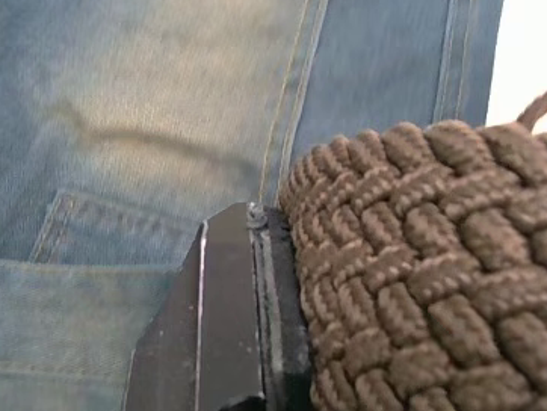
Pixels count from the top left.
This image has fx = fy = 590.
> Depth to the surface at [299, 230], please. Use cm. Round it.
about 7 cm
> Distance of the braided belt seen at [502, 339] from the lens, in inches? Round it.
about 2 in
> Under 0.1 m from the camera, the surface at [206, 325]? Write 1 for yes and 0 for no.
1
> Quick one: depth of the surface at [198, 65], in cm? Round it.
about 22 cm
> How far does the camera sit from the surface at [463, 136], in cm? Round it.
about 6 cm
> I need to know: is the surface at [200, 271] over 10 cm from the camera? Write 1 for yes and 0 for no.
0
